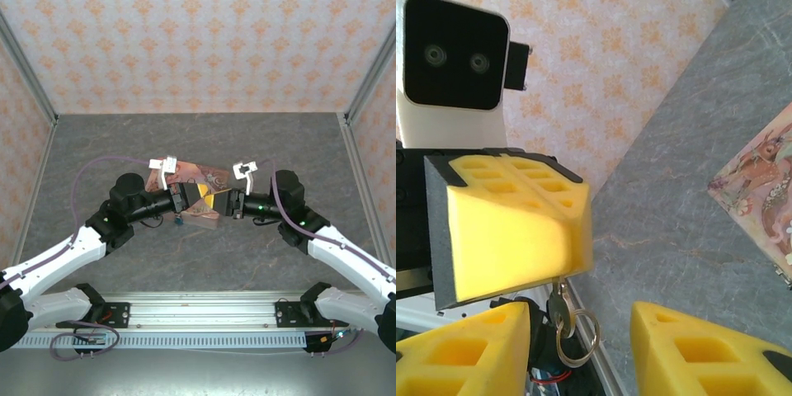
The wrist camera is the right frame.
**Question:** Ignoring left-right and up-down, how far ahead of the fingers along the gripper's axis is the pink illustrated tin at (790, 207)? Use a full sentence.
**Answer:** Counting only the direction the gripper points, the pink illustrated tin at (790, 207) is ahead of the jaw tips by 158 millimetres.

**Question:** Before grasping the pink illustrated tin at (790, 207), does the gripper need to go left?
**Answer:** nope

